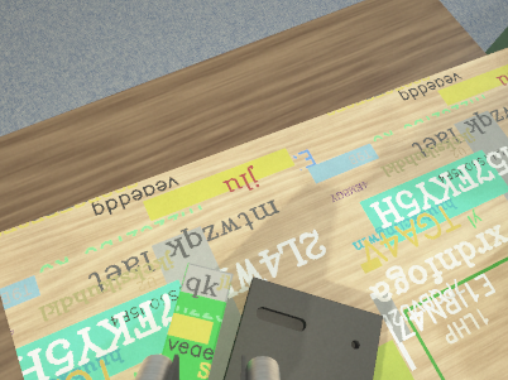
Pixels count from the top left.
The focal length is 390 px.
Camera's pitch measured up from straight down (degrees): 26
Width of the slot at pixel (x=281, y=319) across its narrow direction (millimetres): 7
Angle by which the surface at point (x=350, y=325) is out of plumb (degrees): 90
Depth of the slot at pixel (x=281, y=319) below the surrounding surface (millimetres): 7
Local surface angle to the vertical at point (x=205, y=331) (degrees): 90
